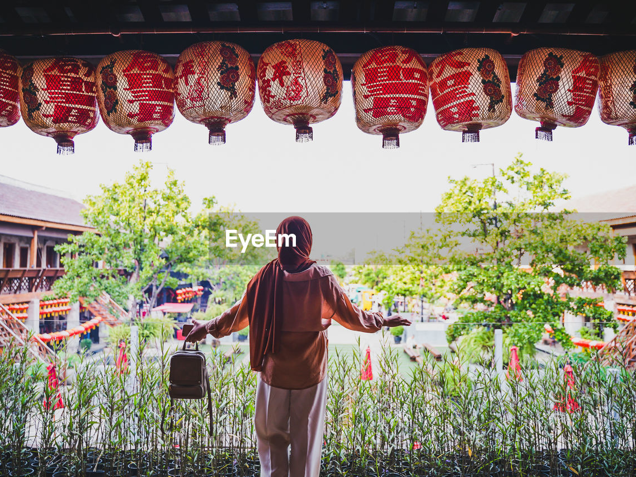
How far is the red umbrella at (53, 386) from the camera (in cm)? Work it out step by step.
Opposite edges: (47, 365), (57, 409)
True span ≈ 20.9 cm
Span in the image = √((57 − 47)² + (409 − 365)²) = 45 px
Focal length ≈ 410 px
Distance from the camera = focal length × true span / span in the image = 410 × 20.9 / 45 = 190.4 cm
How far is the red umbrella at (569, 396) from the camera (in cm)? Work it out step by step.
Opposite edges: (569, 363), (557, 410)
True span ≈ 21.8 cm
Span in the image = √((569 − 557)² + (410 − 363)²) = 49 px
Distance from the camera = focal length × true span / span in the image = 410 × 21.8 / 49 = 182.4 cm
